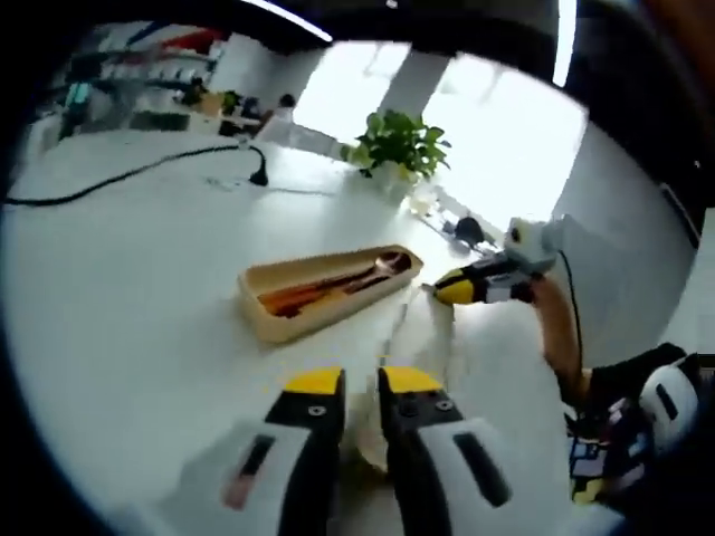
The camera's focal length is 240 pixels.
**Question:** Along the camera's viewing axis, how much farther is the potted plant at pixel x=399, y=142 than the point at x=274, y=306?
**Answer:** 0.679 m.

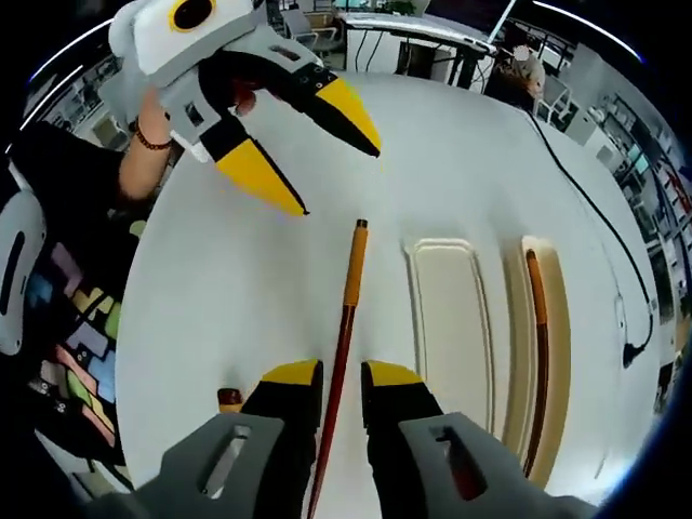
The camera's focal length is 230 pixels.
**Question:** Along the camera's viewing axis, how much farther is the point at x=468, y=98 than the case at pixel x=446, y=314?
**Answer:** 0.157 m.

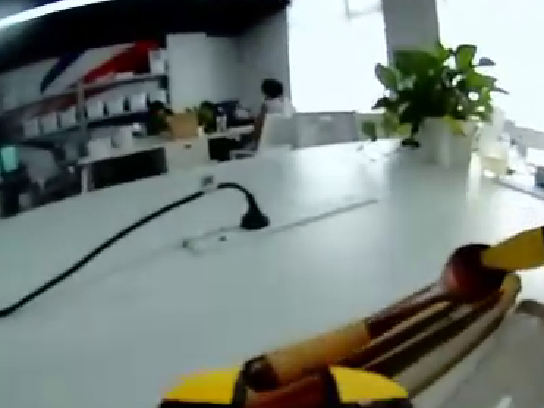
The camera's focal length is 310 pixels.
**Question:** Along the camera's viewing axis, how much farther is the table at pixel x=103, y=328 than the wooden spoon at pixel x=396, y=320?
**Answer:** 0.043 m.

